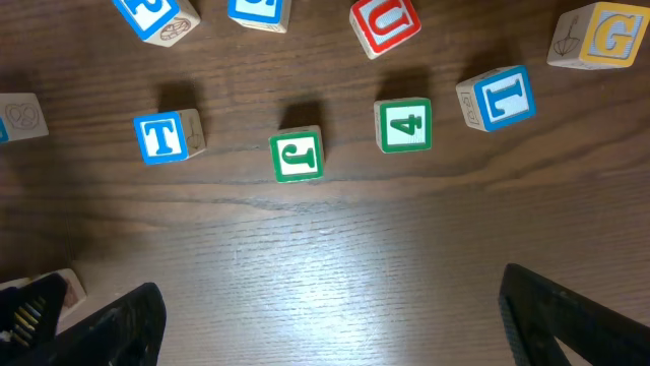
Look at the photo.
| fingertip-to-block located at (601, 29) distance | 21.0 cm |
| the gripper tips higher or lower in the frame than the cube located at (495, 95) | lower |
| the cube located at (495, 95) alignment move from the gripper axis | right: 9.9 cm and up: 3.8 cm |
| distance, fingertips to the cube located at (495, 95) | 16.2 cm |
